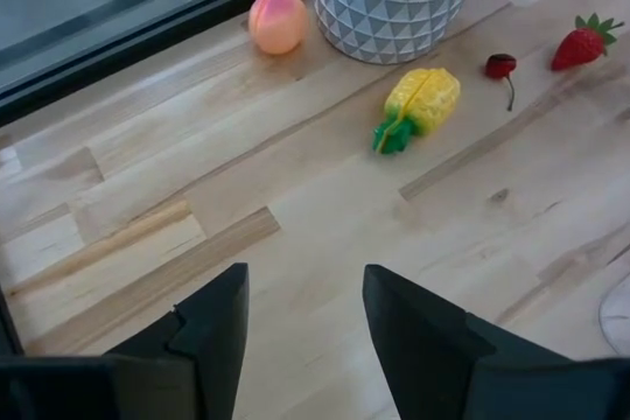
If you listed the objects in the order a Hebrew reader scans a line, which comes first, the yellow pineapple at (418, 105) or the strawberry at (581, 43)?
A) the yellow pineapple B) the strawberry
B) the strawberry
Which side of the yellow pineapple at (418, 105) is the inner side, facing the strawberry at (581, 43), in the image, left or right?
A) left B) right
B) right
If the camera swivels sideways, in which direction, left or right, is the cherry at (501, 67) lost before it is ever centred?
A) left B) right
A) left
